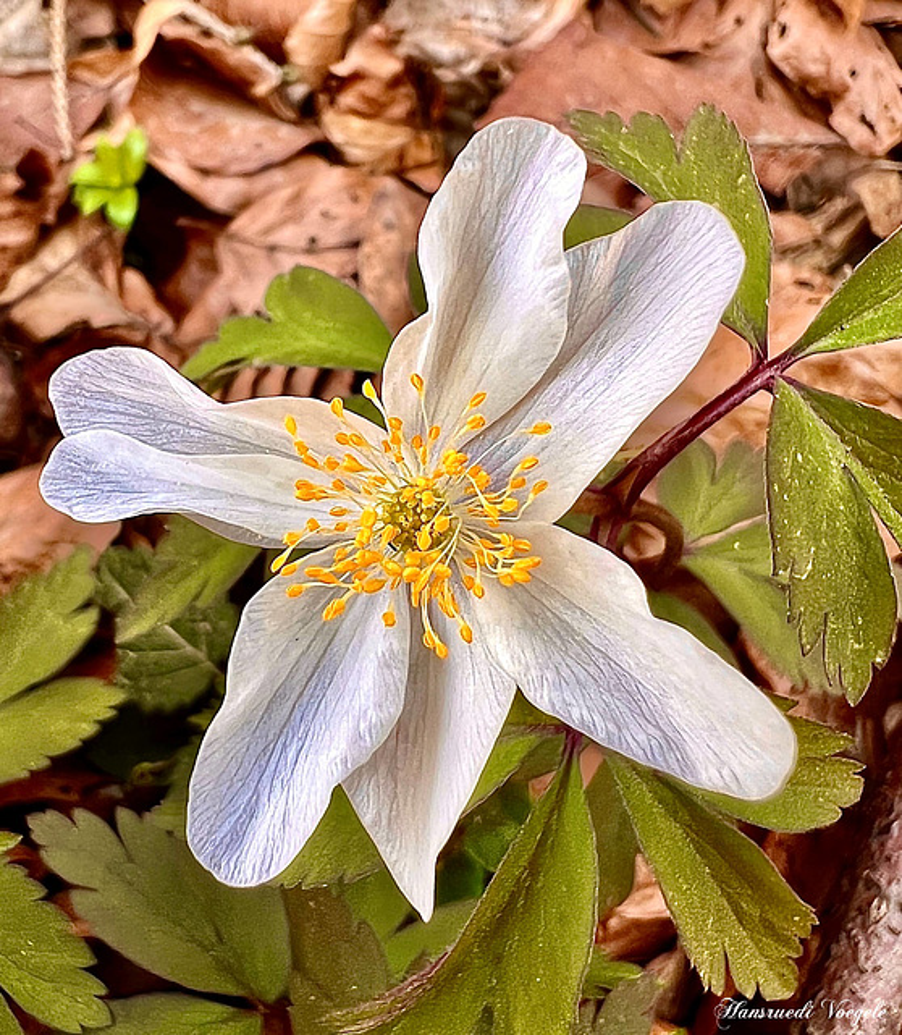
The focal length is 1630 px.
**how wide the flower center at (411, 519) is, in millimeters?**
About 12 mm across.

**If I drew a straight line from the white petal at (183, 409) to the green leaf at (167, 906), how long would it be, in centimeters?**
Somewhere around 2.7 cm.

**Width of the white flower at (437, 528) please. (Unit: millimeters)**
Best guess: 36 mm.

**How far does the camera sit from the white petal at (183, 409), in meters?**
About 0.076 m from the camera.

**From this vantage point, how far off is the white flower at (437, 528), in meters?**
Roughly 0.073 m from the viewpoint.

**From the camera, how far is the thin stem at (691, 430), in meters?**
I'd say 0.078 m.

